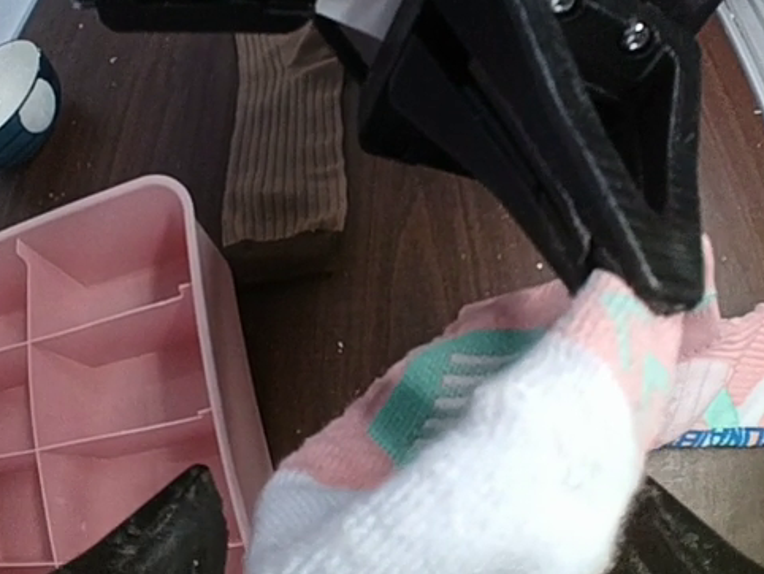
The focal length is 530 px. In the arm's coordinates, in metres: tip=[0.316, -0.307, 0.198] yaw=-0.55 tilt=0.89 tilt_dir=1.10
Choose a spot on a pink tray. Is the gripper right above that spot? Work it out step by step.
Pink tray: pixel (72, 368)
Where the gripper would land: (414, 502)
Error right in the picture ≈ -0.217 m
Error up in the picture ≈ 0.046 m
Picture right, in the arm's axes = (cos(yaw), sin(yaw)) = (cos(-0.55), sin(-0.55)) = (0.853, -0.523)
Picture up, in the arm's axes = (-sin(yaw), cos(yaw)) = (0.523, 0.853)
Move = error right * picture right + error up * picture up = -0.217 * (0.853, -0.523) + 0.046 * (0.523, 0.853) = (-0.161, 0.153) m
Goal = tip + move = (0.316, -0.307) + (-0.161, 0.153) = (0.155, -0.154) m
Distance to move = sqrt((-0.161)^2 + 0.153^2) = 0.222 m
Lined up (within 0.02 m)? 0.222 >= 0.02, so no
